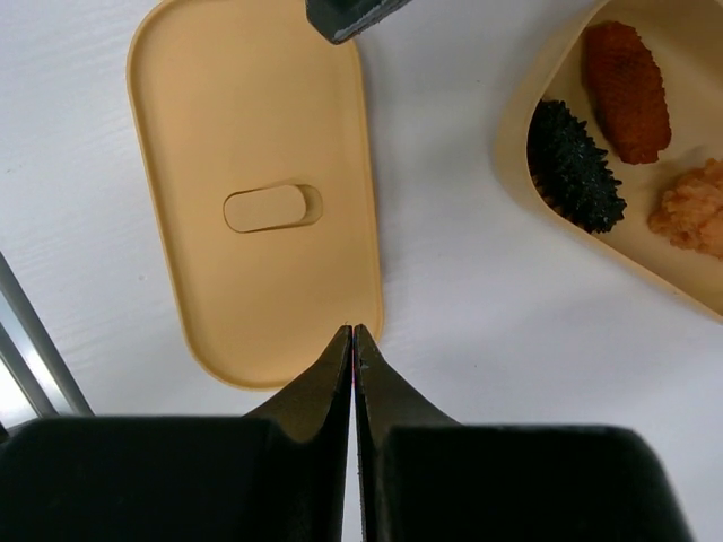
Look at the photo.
Question: Camera distance of the surface at 295,47? No need to be exact.
Answer: approximately 197 millimetres

Question: Camera distance of the surface at 327,33? No need to be exact.
Answer: approximately 108 millimetres

Question: Camera distance of the surface at 627,162? No need to be exact.
Answer: approximately 210 millimetres

Question: Camera distance of the surface at 468,269? No need to be exact.
Answer: approximately 235 millimetres

Question: Camera distance of the surface at 120,189? No need to be exact.
Answer: approximately 210 millimetres

Question: Camera distance of the surface at 314,202? No need to be exact.
Answer: approximately 216 millimetres

